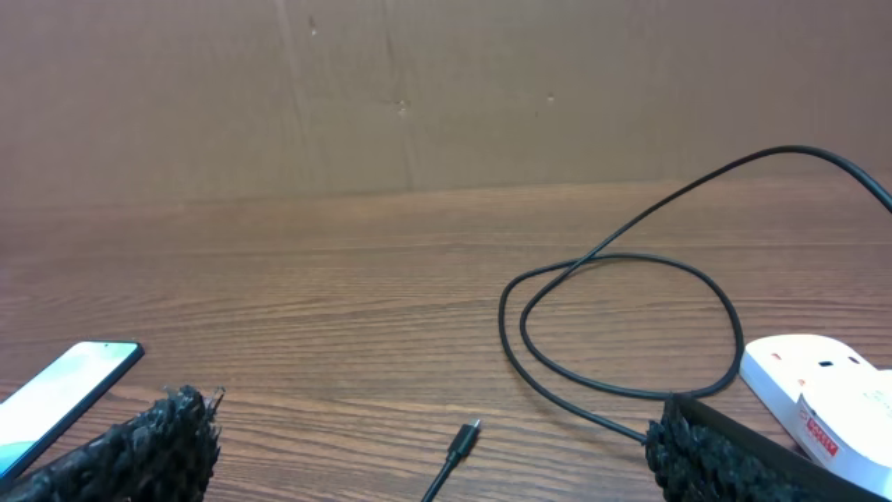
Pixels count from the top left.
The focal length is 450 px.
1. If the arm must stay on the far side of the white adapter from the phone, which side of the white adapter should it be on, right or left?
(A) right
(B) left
(A) right
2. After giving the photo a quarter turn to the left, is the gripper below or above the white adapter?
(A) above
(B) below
(B) below
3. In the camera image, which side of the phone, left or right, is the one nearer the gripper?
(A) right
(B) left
(A) right
